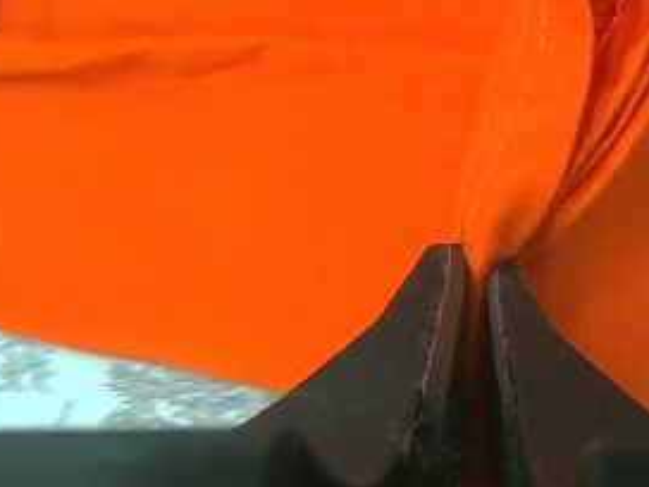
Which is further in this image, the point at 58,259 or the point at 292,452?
the point at 58,259

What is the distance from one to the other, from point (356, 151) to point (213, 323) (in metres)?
0.07

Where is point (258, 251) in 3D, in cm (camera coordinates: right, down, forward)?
(-1.8, 0.2, 27.5)

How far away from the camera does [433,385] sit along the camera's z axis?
91 millimetres

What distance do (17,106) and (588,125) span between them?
0.695ft

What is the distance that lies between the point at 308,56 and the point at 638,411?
20.1 cm

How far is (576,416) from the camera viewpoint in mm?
81

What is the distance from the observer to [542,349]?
99mm

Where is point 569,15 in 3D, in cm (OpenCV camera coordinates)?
(3.8, -3.5, 14.0)

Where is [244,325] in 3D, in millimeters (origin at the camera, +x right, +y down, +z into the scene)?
(-22, 23, 276)

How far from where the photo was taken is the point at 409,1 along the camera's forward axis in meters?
0.26

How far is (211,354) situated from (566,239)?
15.7 centimetres

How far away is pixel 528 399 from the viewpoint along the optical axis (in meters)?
0.09

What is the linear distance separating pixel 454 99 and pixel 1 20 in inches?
5.89

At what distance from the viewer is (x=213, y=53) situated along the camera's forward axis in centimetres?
27.6

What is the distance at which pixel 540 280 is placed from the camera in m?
0.14

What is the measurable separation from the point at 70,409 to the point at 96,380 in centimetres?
1.2

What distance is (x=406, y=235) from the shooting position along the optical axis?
0.26 m

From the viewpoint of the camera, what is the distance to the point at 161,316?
285 mm
